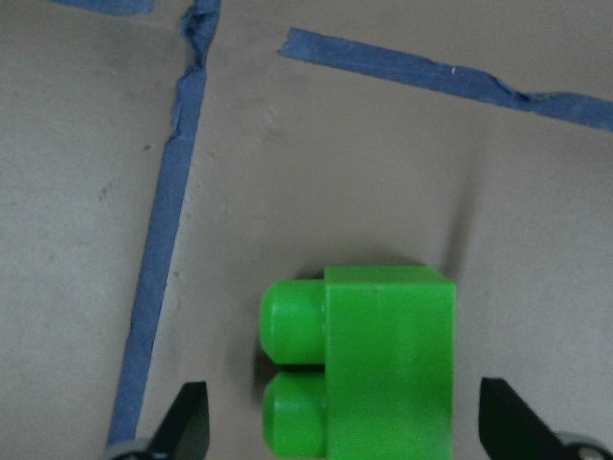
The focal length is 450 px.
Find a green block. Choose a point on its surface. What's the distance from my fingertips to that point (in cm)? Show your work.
Where the fingertips would meet: pixel (341, 390), depth ≈ 16.0 cm
Green block: pixel (375, 323), depth ≈ 12.8 cm
Forward = object depth − fingertip depth = 12.8 − 16.0 = -3.2 cm
Right of the fingertips ≈ 0.8 cm
Down from the fingertips ≈ -3.1 cm
Total distance = √(forward² + right² + down²) = √((-3.2)² + 0.8² + (-3.1)²) = 4.5 cm
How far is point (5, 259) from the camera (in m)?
0.163
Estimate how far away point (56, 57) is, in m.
0.155
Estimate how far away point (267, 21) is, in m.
0.153
